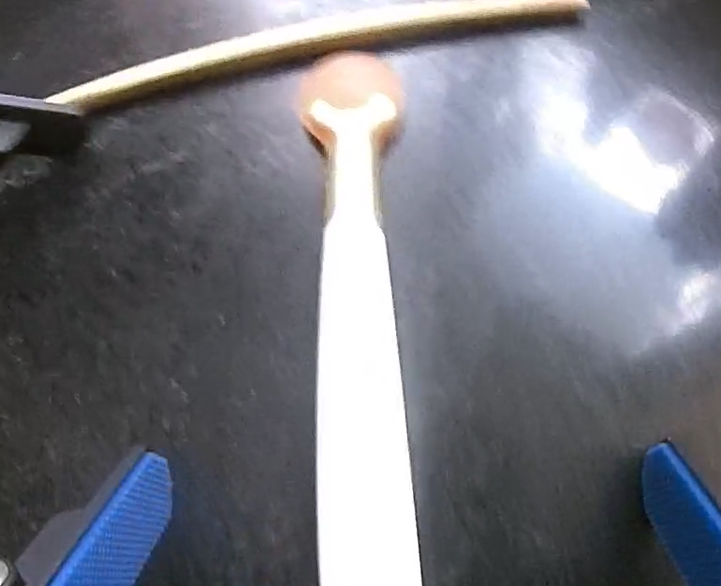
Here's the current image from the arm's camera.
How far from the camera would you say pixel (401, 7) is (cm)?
Roughly 14 cm.
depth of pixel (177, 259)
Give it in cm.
Roughly 13 cm.
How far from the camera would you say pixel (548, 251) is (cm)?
Roughly 12 cm.
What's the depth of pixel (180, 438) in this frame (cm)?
Roughly 12 cm.
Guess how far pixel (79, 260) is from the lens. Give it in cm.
Roughly 13 cm.
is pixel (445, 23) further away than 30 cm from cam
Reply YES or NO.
NO.
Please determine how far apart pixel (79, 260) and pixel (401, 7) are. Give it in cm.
Roughly 11 cm.
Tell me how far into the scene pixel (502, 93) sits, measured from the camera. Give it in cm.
Roughly 14 cm.
